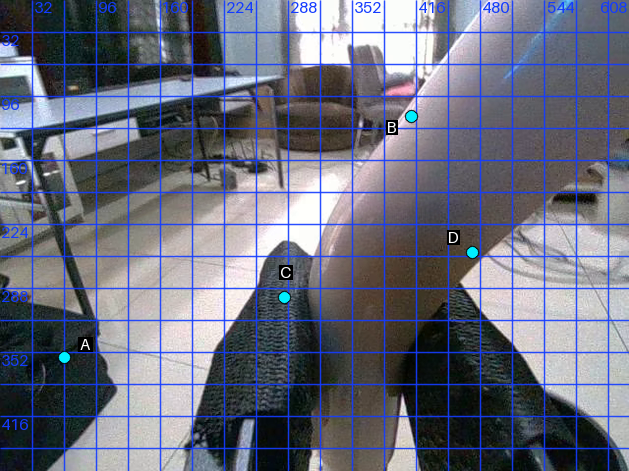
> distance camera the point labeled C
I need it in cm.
Approximately 7 cm
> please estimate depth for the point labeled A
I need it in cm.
Approximately 85 cm
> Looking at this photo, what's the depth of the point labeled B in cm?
Approximately 6 cm
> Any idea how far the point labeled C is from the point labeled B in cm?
Approximately 4 cm
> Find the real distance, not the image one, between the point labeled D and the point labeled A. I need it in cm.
Approximately 101 cm
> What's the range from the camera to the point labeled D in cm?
Approximately 6 cm
